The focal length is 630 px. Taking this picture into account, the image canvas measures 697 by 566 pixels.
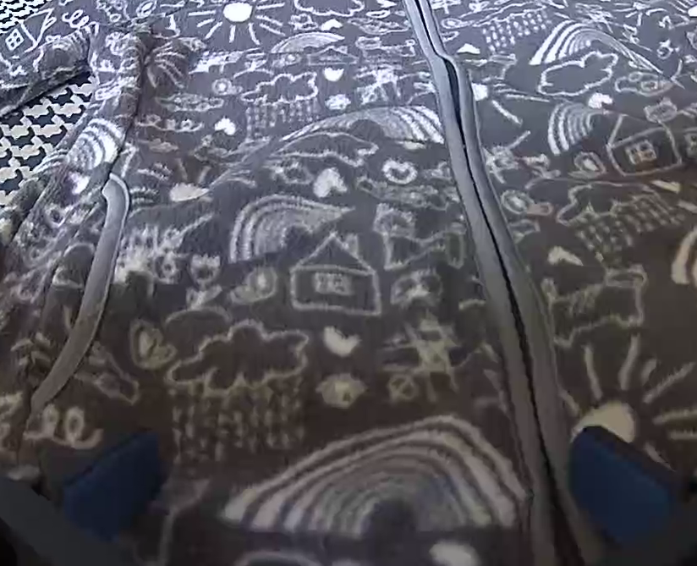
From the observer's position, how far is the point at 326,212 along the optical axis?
216 millimetres

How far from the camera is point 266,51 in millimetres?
341

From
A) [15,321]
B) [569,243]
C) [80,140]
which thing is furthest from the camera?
[80,140]

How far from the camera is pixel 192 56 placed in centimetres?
33.2

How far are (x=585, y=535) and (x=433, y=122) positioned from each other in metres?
0.19

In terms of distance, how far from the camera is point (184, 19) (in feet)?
1.15

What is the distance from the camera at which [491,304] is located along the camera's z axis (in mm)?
189

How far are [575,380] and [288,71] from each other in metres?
0.22

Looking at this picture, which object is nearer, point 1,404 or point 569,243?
point 1,404

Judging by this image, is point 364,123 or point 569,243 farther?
point 364,123

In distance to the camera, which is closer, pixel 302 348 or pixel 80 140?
pixel 302 348

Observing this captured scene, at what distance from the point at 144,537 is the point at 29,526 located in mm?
67

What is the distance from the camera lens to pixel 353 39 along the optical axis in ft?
1.14

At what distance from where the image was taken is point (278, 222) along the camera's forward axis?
20.9 cm

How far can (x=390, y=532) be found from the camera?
0.436 feet

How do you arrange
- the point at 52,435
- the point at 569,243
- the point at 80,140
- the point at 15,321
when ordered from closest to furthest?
the point at 52,435
the point at 15,321
the point at 569,243
the point at 80,140

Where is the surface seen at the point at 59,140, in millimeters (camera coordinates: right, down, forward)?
(-154, -75, 305)

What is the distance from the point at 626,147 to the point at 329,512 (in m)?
0.20

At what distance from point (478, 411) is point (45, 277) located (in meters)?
0.14

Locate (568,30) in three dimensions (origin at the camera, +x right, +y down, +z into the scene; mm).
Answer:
(122, -142, 318)

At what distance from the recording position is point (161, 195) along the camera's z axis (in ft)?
0.74

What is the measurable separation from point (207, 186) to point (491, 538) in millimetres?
165

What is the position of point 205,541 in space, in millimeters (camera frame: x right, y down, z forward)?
(-33, 59, 134)
